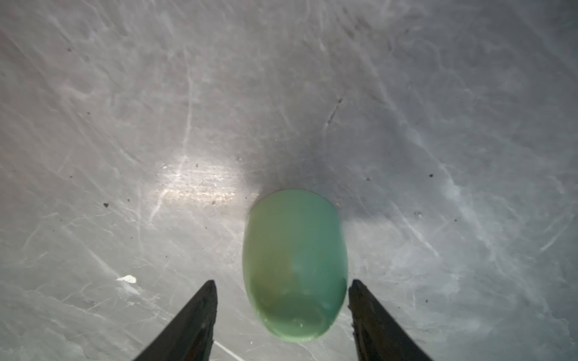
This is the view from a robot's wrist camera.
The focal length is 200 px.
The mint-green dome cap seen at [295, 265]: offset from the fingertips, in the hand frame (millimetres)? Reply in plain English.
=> The gripper-frame move from the fingertips to the mint-green dome cap seen at [295, 265] is 5 millimeters to the right, 16 millimeters up and 0 millimeters back.
